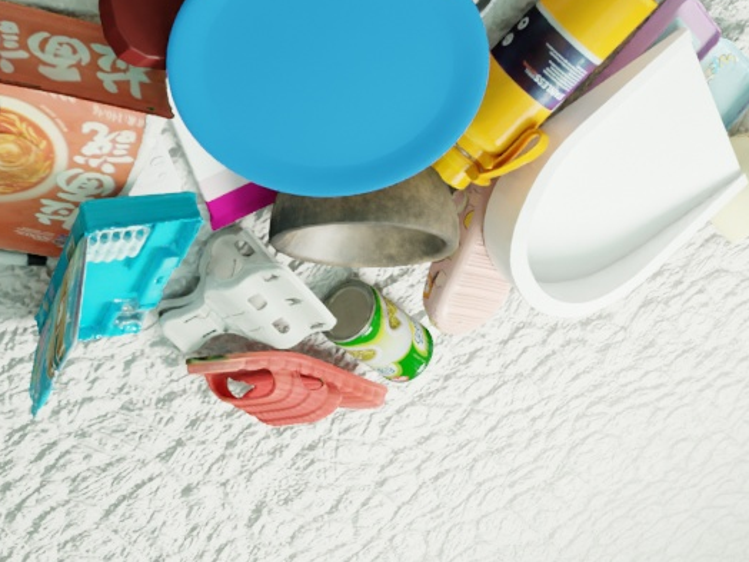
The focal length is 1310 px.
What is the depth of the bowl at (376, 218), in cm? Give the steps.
Endpoints: (269, 241), (459, 211)
Actual size ~ 16.4 cm
Size in the image = sqrt((459 - 269)**2 + (241 - 211)**2) = 192 px
Depth = focal length * actual size / size in the image = 1310 * 16.4 / 192 = 111.9 cm
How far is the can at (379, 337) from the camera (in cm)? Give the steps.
Endpoints: (329, 294), (422, 371)
Actual size ~ 11.9 cm
Size in the image = sqrt((422 - 329)**2 + (371 - 294)**2) = 121 px
Depth = focal length * actual size / size in the image = 1310 * 11.9 / 121 = 128.8 cm
